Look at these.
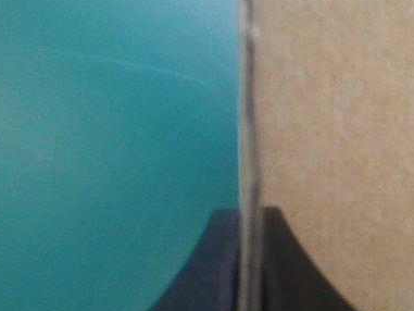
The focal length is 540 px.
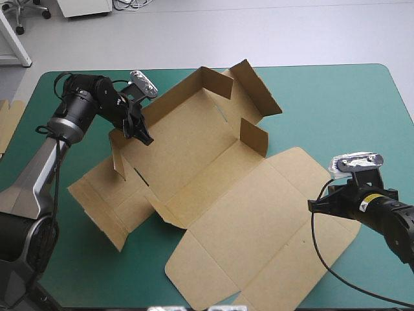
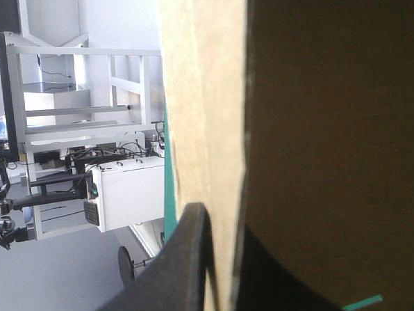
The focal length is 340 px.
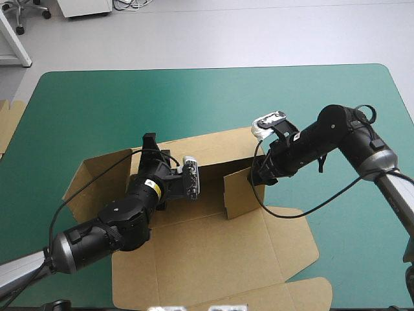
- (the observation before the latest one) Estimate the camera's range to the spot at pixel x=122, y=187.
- around 91.5 inches
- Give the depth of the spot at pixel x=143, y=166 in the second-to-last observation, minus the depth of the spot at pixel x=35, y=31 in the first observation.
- 81.9 inches
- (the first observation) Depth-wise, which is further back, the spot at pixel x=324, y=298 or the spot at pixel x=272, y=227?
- the spot at pixel x=272, y=227
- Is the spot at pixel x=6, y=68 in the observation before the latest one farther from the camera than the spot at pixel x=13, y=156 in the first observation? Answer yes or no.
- yes
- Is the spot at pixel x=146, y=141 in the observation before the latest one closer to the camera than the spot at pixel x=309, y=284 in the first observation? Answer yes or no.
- no
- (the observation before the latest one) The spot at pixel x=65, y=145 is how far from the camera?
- around 104.5 inches
